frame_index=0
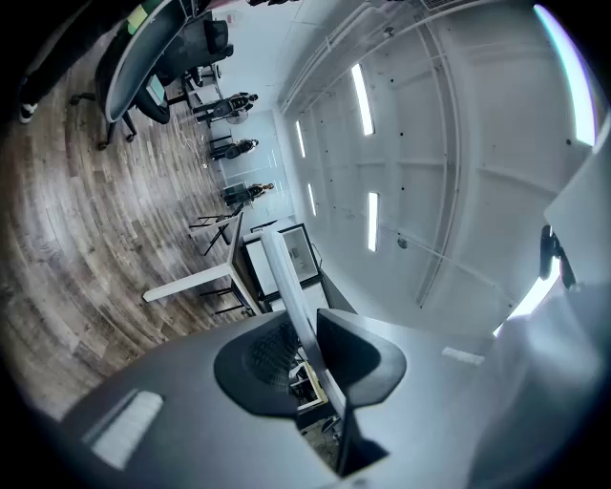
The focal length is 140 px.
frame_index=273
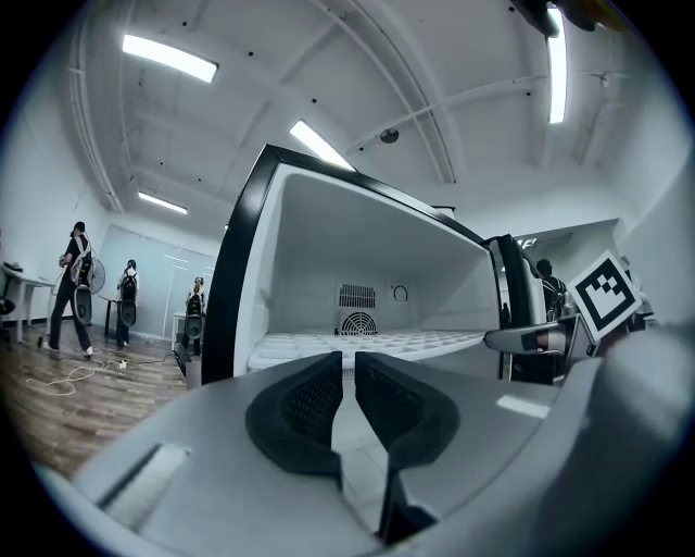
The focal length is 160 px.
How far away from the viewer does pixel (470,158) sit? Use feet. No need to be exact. 6
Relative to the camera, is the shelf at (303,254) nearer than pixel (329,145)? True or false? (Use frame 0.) true
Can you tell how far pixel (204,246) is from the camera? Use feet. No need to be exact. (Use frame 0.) 6
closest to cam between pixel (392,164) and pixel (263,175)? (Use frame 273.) pixel (263,175)
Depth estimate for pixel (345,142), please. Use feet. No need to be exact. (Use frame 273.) 7
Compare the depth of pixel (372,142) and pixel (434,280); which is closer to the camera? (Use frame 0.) pixel (434,280)
